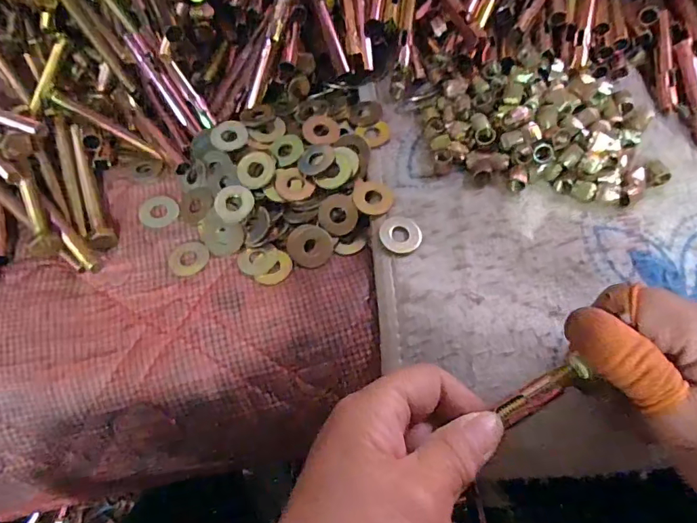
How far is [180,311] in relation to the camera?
0.264 metres

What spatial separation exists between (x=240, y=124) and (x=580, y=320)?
241 mm

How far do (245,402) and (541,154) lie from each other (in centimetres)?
22.9

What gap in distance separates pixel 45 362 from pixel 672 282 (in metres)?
0.346

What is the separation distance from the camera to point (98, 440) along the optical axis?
0.259 meters

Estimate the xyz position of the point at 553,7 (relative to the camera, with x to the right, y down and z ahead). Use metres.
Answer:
(0.145, -0.180, 0.326)

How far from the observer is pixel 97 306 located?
0.267 m

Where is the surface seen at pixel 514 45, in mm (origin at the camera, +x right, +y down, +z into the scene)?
(116, -151, 321)

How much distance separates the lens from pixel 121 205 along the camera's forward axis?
11.91 inches

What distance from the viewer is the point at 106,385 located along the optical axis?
251 millimetres

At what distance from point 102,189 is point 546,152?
0.287m

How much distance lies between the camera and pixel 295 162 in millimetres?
295

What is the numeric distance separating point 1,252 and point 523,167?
32.3 centimetres

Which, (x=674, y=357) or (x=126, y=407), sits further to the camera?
(x=126, y=407)

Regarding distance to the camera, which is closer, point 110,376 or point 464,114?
point 110,376

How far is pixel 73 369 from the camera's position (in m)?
0.251

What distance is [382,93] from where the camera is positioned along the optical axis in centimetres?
33.2

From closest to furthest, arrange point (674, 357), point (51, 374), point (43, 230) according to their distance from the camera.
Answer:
1. point (674, 357)
2. point (51, 374)
3. point (43, 230)

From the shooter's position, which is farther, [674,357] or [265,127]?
[265,127]

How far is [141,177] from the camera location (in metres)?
0.314

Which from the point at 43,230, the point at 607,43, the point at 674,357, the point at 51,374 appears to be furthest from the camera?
the point at 607,43

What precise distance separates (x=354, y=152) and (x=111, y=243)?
0.532 ft

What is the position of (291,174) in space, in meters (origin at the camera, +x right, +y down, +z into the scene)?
(-0.036, -0.055, 0.291)
